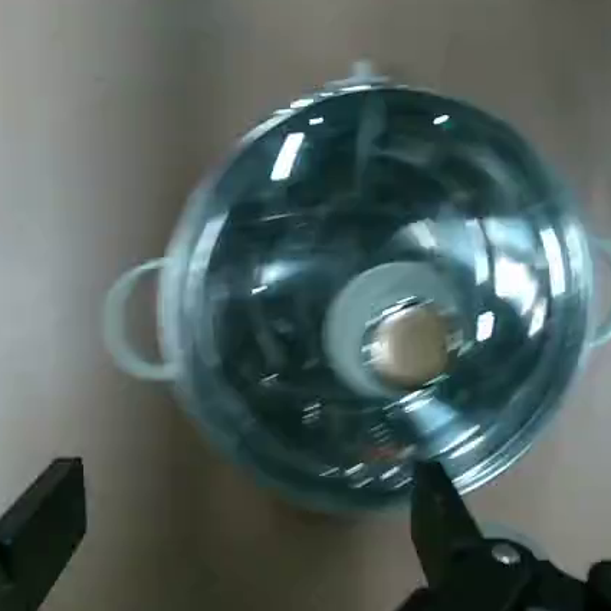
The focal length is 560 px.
**Question:** gripper aperture needed for the knob, in centimetres?
**Answer:** 3.7 cm

**Question:** How far is the knob from me, looking through this camera, in centimetres?
**Answer:** 24.3 cm

